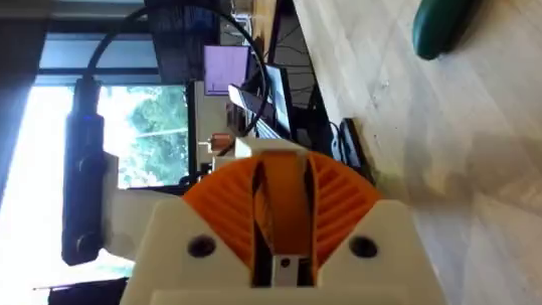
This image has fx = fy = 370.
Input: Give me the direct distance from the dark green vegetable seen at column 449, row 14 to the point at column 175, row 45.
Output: 205.7 cm
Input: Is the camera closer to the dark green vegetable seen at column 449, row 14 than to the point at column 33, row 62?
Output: yes
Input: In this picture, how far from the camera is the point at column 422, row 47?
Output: 29.6 cm
